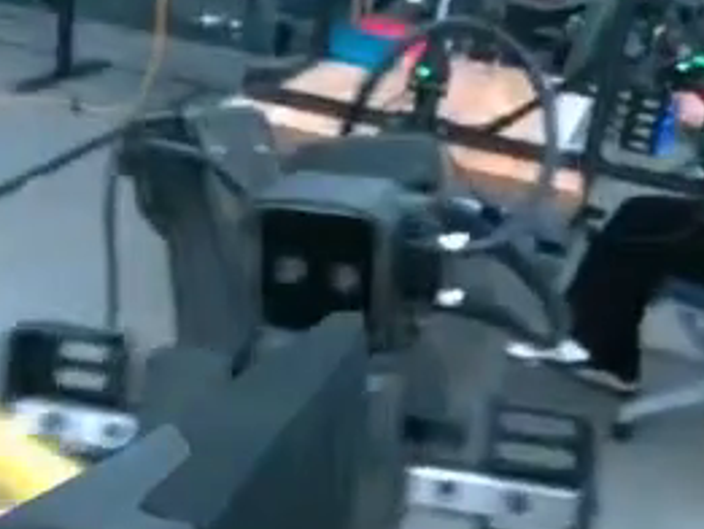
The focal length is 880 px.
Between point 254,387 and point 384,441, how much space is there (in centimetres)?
16.6

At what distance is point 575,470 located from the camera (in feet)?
0.847

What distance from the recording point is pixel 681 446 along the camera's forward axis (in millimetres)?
2289

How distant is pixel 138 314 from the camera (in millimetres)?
2627

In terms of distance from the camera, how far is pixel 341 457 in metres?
0.094

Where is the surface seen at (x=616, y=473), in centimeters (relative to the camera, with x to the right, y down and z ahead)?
(66.6, 52.4, 217.2)

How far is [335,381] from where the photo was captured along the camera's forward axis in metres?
0.089

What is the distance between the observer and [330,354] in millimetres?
93

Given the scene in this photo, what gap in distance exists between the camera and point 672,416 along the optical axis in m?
2.408

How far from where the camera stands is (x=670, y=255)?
222.5 cm

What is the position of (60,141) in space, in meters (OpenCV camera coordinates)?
(-1.162, -0.502, 3.656)

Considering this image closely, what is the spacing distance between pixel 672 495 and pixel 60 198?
2.251 m

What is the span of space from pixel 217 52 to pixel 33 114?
0.954 meters

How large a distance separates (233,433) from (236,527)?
11 millimetres

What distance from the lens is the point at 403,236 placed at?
0.274m

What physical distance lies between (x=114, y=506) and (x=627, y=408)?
2.414 m

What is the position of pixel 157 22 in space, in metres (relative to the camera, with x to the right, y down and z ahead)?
(-0.947, -1.197, 4.373)
